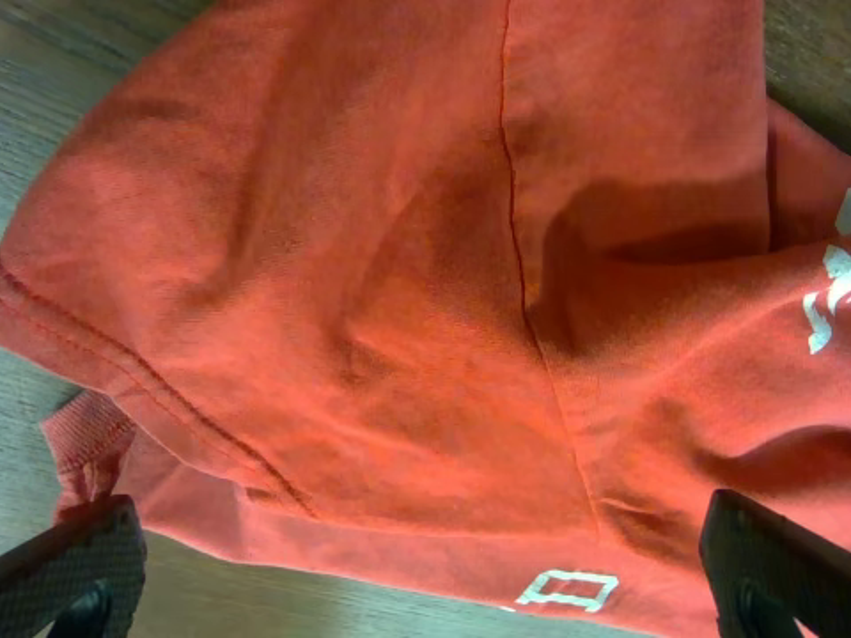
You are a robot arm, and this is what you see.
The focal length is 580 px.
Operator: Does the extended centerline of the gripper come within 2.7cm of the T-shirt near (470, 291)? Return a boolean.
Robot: true
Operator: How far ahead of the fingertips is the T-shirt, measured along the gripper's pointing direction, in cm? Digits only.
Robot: 7.1
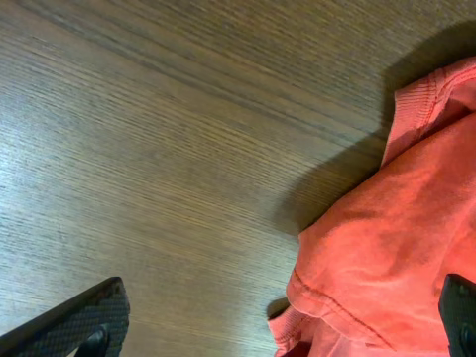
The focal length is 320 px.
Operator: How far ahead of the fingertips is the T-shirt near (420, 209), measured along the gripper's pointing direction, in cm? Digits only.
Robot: 7.9
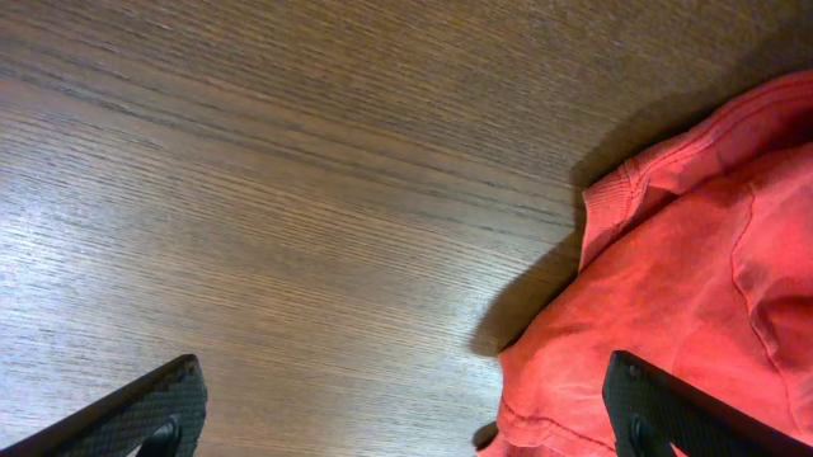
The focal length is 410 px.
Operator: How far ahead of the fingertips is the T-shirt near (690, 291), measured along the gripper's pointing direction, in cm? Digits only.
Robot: 7.7
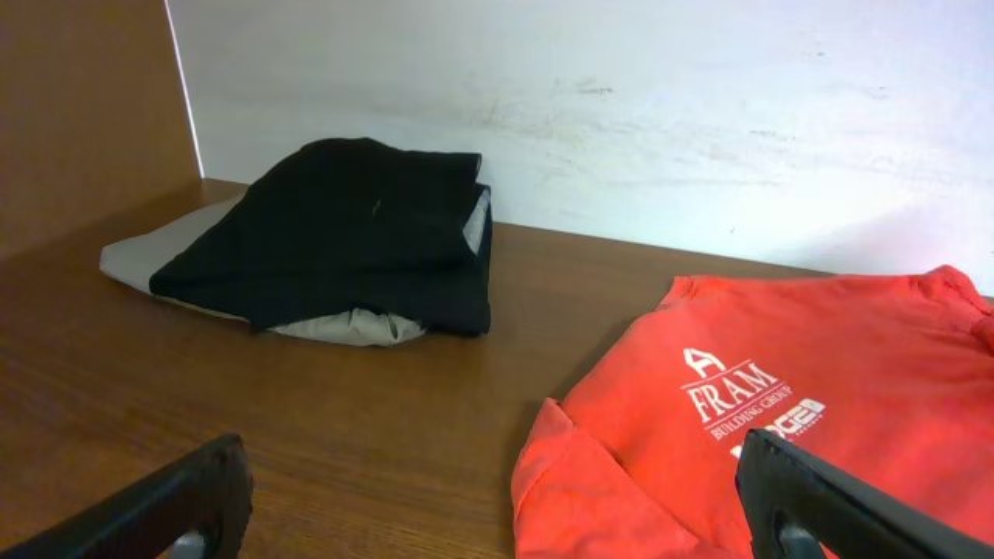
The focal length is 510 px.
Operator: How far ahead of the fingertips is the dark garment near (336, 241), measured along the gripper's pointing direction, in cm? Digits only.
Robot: 34.9
